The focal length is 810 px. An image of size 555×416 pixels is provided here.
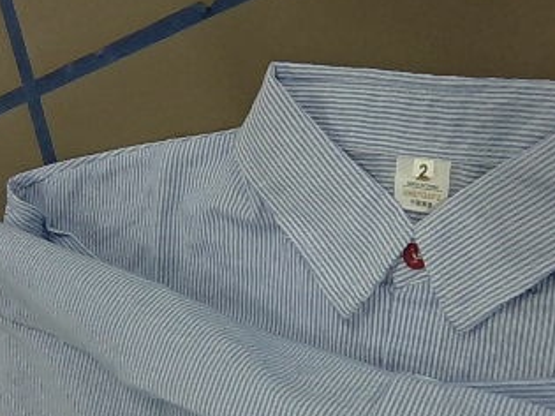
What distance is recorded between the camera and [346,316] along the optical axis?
0.376 meters

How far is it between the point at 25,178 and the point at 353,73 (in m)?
0.204

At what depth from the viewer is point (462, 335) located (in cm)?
35.7

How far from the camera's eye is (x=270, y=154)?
0.388m

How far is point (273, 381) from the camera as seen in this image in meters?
0.356

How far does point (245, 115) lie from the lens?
40.4 centimetres

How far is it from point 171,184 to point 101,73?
7.6 cm

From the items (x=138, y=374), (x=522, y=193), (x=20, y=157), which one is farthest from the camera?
(x=20, y=157)

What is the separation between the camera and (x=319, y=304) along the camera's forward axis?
38.8 centimetres

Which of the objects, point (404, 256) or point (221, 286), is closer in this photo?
point (404, 256)

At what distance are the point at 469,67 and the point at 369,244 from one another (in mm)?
88

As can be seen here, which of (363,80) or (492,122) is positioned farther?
(363,80)

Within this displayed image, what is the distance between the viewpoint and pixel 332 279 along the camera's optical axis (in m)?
0.378

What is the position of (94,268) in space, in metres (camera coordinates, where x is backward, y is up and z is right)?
(-0.413, -0.031, -0.093)

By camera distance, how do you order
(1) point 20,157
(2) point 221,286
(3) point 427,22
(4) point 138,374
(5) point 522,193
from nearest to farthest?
1. (5) point 522,193
2. (3) point 427,22
3. (4) point 138,374
4. (2) point 221,286
5. (1) point 20,157

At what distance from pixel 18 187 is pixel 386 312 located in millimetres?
225

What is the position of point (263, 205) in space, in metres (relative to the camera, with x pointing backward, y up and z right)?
(-0.396, 0.001, -0.007)

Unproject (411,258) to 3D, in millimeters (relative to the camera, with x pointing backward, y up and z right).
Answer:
(-363, -23, 60)

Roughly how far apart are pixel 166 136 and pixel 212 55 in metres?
0.049

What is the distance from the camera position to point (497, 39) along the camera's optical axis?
1.131 feet

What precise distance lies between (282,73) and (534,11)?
0.378 ft

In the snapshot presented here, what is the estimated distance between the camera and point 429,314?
0.364 metres

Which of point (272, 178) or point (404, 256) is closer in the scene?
point (404, 256)
